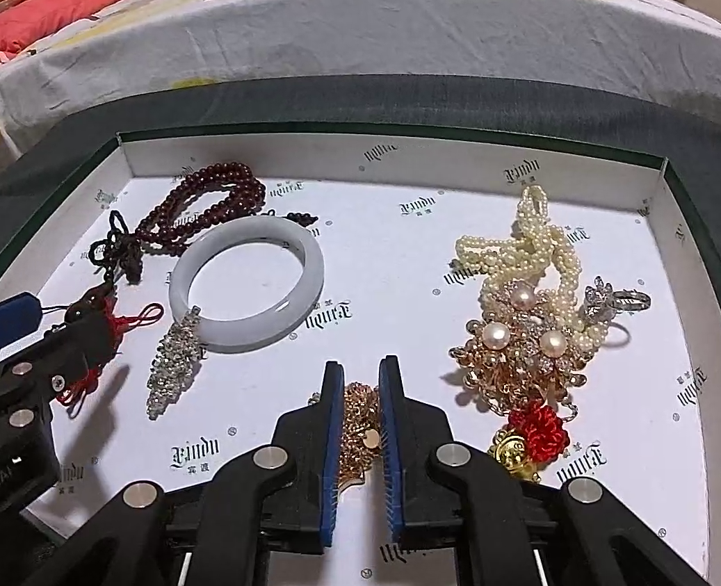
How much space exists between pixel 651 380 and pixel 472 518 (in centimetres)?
11.2

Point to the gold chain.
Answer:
(359,429)

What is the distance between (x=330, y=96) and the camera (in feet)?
1.083

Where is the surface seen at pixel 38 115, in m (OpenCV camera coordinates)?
(-0.526, -0.280, 0.501)

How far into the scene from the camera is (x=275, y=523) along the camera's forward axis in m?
0.067

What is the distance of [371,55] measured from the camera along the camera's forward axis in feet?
1.188

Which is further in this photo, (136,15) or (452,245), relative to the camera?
(136,15)

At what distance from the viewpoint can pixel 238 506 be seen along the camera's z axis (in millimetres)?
66

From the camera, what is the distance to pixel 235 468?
7.6cm

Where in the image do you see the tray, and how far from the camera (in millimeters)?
[676, 194], 156 millimeters

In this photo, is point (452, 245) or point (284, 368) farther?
point (452, 245)

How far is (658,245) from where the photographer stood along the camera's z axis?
0.171 metres

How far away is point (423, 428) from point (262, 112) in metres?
0.307

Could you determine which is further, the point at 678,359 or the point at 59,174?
the point at 59,174

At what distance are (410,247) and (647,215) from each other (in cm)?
13.0

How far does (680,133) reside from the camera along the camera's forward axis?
0.266 meters

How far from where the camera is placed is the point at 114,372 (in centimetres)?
15.5

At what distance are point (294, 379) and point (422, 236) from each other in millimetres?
87

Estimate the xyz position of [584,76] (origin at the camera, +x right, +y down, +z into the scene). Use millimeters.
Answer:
(207, -197, 316)
